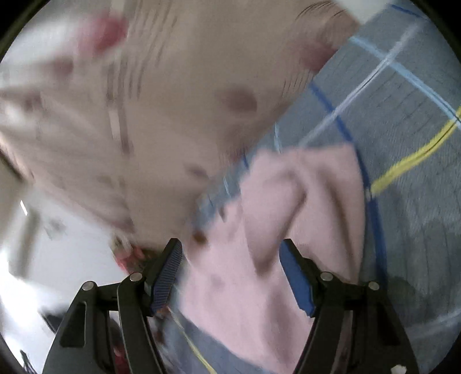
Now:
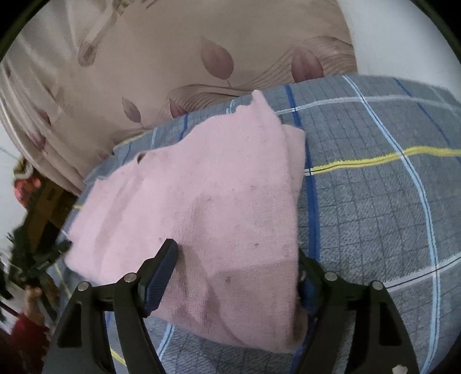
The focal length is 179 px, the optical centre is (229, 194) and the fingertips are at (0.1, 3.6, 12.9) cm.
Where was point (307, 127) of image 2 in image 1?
[354, 133]
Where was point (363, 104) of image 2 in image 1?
[390, 66]
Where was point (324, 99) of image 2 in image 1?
[356, 87]
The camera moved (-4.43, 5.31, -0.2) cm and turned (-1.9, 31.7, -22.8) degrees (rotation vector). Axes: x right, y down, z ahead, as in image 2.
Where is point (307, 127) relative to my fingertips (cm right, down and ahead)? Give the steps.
Same point in image 1: (354, 133)
Lens distortion: too large to triangulate
Depth by eye ≈ 18.7 cm
Right of the camera ≈ 9.3 cm
Down from the camera ≈ -8.0 cm
From the fingertips = (right, down, depth) − fingertips = (9.3, -8.0, 18.7) − (0.1, 3.6, 12.9) = (9.2, -11.6, 5.8) cm
Is that point where the fingertips would close? no
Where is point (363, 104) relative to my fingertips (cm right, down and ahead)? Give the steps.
Same point in image 1: (390, 66)
Lens distortion: too large to triangulate
Depth by eye ≈ 16.4 cm
Right of the camera ≈ 17.9 cm
Down from the camera ≈ -12.2 cm
From the fingertips = (right, down, depth) − fingertips = (17.9, -12.2, 16.4) − (0.1, 3.6, 12.9) = (17.8, -15.8, 3.5) cm
Is that point where the fingertips would close? no
